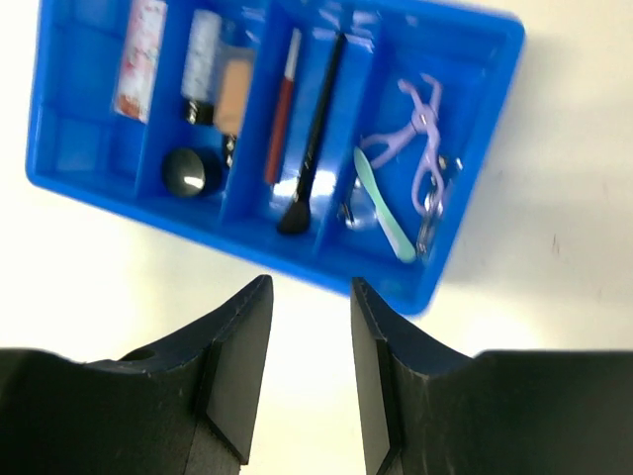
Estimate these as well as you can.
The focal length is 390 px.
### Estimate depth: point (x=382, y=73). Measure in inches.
12 in

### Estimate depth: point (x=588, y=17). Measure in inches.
11 in

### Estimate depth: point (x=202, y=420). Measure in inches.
3 in

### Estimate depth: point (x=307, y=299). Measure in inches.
15 in

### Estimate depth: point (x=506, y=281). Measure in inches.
13 in

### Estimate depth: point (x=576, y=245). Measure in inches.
12 in

